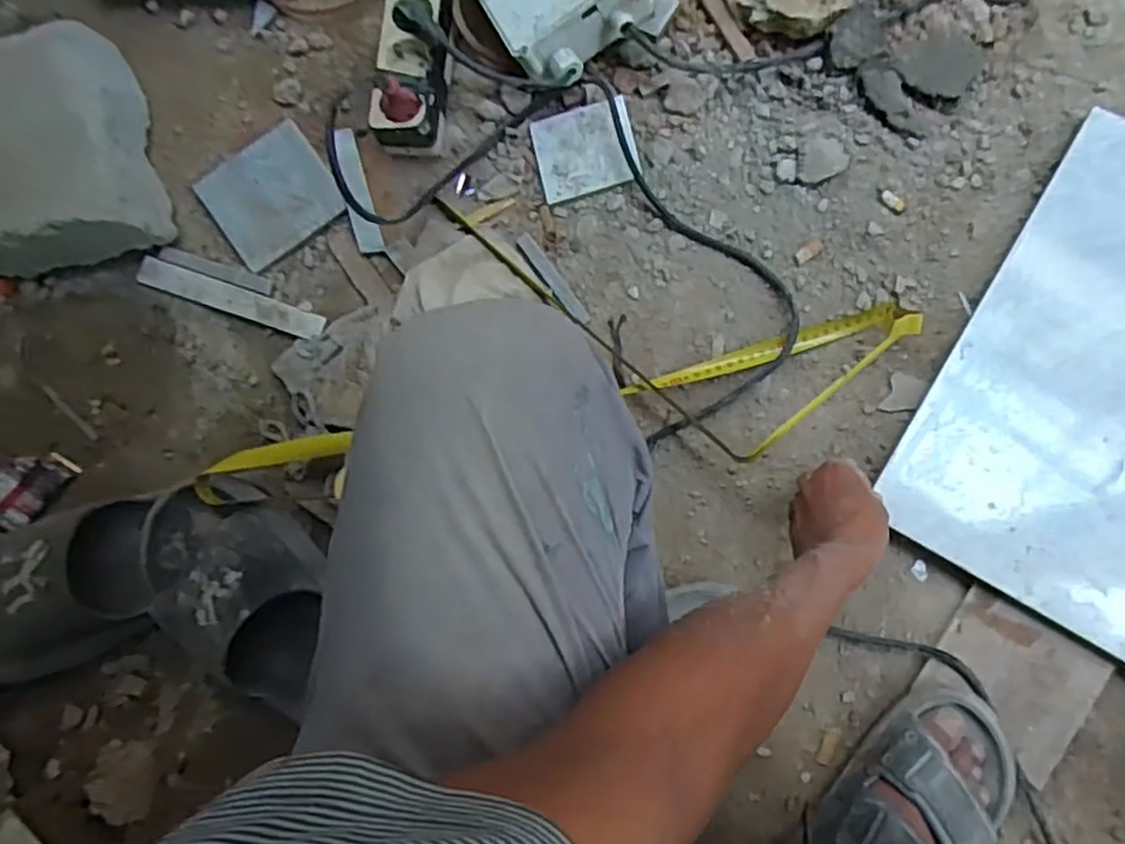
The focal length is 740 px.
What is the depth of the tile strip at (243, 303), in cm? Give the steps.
Edge pixels: (139, 268), (323, 331)
Real span ≈ 18.1 cm
Span in pixels = sqrt((323 - 139)^2 + (331 - 268)^2) = 194 px
Depth = focal length * real span / span in pixels = 740 * 18.1 / 194 = 69.0 cm
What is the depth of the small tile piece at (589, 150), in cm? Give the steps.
Edge pixels: (536, 165), (633, 138)
Real span ≈ 9.2 cm
Span in pixels = sqrt((633 - 536)^2 + (165 - 138)^2) = 101 px
Depth = focal length * real span / span in pixels = 740 * 9.2 / 101 = 67.4 cm
